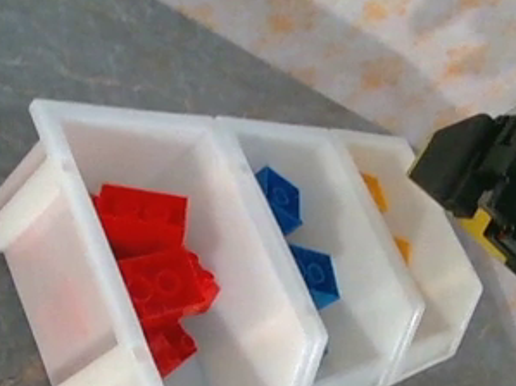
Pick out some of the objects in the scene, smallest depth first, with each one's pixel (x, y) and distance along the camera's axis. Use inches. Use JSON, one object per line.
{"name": "red toy block", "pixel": [164, 286], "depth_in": 13.2}
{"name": "red toy block", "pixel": [135, 221], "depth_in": 13.7}
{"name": "red toy block", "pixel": [169, 345], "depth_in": 14.3}
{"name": "blue toy block", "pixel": [316, 269], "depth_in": 16.7}
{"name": "blue toy block", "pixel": [283, 197], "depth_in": 17.3}

